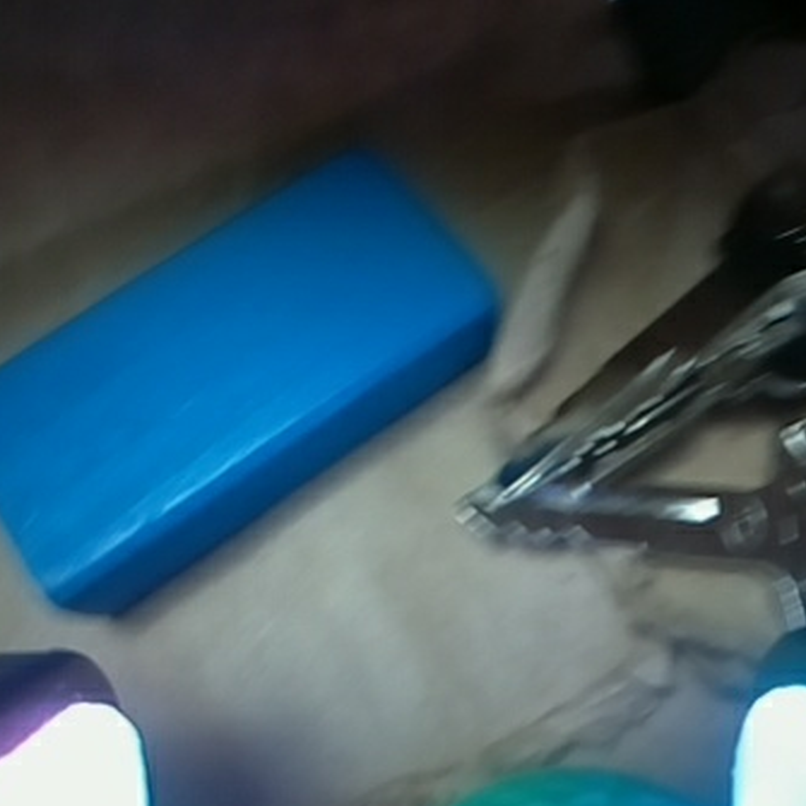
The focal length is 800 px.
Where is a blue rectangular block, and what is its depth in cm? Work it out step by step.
Location: (147, 429)
Edge pixels: (6, 525), (446, 232)
Size in pixels = √((446 - 6)² + (525 - 232)²) = 529 px
Physical size ≈ 6.0 cm
Distance from the camera = focal length · physical size / size in pixels = 800 · 6.0 / 529 = 9.1 cm
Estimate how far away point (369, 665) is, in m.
0.09
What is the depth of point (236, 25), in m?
0.10
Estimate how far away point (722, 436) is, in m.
0.10
